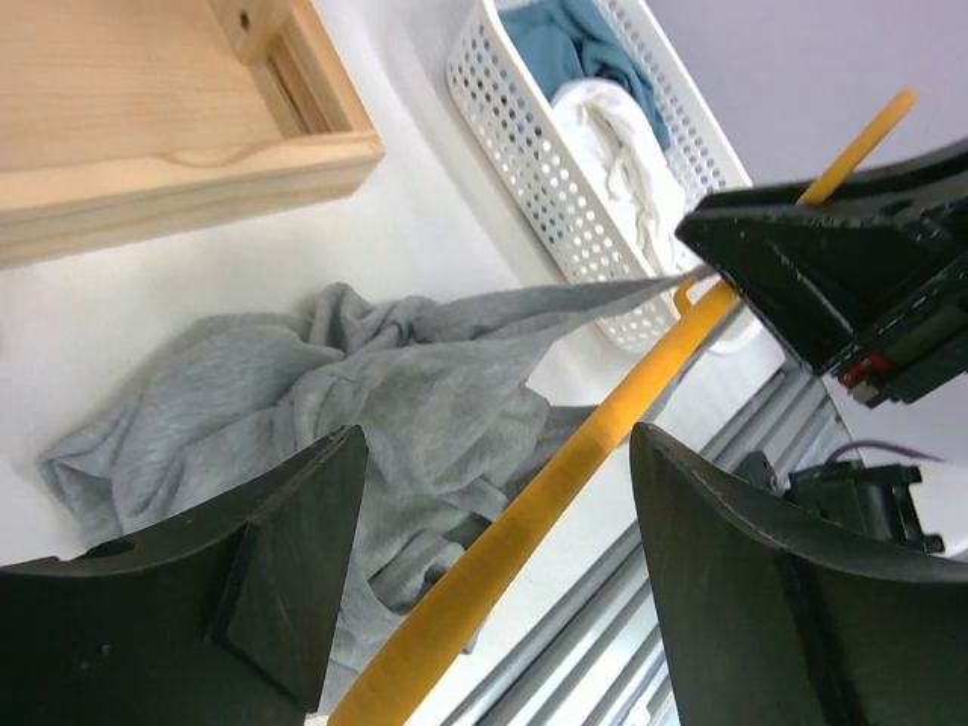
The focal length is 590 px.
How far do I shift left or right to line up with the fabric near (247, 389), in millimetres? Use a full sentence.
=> Taken left-right from the claw, the fabric near (247, 389) is located 105 mm to the left.
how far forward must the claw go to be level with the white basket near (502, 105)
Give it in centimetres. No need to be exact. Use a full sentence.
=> For the fingertips to be even with the white basket near (502, 105), the arm must advance 34 cm.
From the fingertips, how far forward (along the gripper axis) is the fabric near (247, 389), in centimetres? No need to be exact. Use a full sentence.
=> Along the tool axis, the fabric near (247, 389) sits beyond the tool tip by 7 cm.
